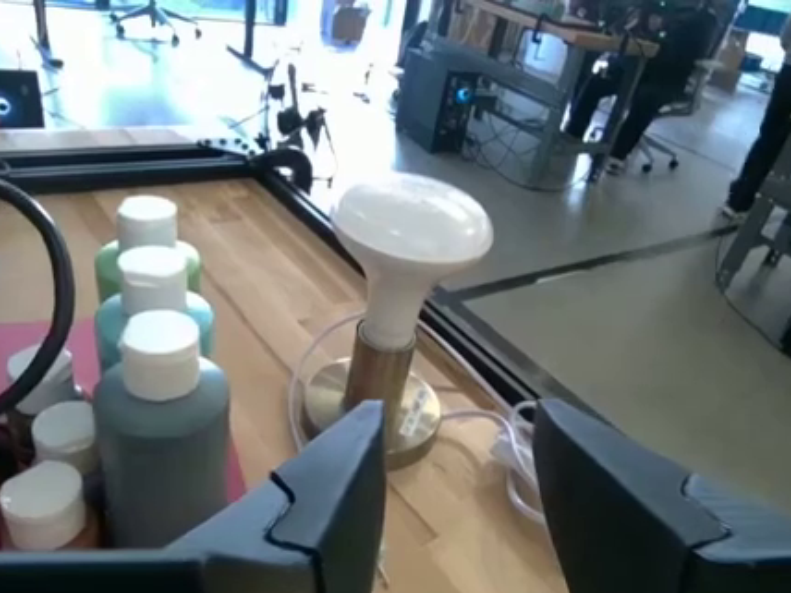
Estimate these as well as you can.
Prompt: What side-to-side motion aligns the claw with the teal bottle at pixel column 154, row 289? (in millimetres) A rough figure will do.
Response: left by 116

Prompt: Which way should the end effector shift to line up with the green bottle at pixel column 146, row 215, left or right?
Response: left

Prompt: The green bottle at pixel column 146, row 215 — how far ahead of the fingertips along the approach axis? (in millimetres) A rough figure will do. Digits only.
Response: 183

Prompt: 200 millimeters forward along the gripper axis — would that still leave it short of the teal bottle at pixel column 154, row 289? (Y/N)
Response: N

